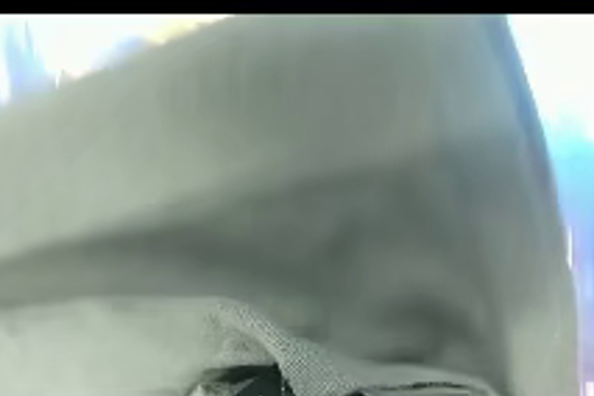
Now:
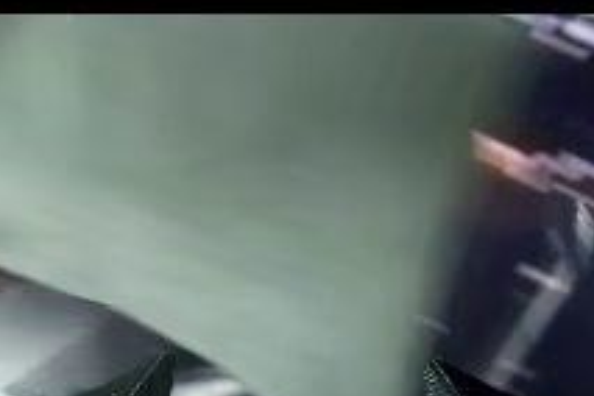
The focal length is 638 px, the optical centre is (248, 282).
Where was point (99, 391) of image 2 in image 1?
on the gripper
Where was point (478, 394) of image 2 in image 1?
on the gripper
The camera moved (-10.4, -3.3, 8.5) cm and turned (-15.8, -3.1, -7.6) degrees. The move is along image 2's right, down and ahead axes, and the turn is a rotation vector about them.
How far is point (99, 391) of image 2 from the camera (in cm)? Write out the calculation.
In image 1: it moves with the camera, so can't triangulate
Depth by eye: about 14.0 cm
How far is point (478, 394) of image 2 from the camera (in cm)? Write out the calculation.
In image 1: it moves with the camera, so can't triangulate
Depth by eye: about 14.0 cm
